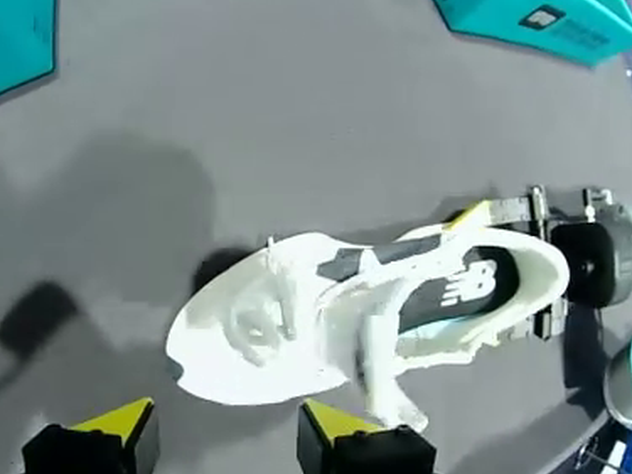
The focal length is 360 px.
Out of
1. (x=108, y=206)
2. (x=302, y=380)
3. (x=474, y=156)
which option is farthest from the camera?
(x=474, y=156)

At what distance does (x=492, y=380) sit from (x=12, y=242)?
0.490 metres

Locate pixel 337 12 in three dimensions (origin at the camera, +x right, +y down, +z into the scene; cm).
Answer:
(3.3, -22.1, 30.4)

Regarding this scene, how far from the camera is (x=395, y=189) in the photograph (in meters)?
0.308

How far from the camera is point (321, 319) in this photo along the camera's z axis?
0.206 metres

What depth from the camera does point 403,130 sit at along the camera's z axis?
12.37 inches

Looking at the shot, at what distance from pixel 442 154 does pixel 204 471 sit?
363mm

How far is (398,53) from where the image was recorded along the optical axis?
12.55 inches

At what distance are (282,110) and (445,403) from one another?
315 millimetres

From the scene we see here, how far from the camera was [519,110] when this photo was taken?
36.2cm

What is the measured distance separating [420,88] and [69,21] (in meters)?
0.345

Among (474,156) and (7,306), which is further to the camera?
(474,156)

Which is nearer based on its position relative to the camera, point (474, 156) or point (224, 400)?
point (224, 400)

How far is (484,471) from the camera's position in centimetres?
33.6

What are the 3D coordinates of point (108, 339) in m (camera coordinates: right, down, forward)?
(-0.162, 0.080, 0.239)

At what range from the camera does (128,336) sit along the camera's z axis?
24.4 cm

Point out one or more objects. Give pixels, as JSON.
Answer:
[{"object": "shoe", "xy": [366, 312]}]

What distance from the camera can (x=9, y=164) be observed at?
21.9 centimetres
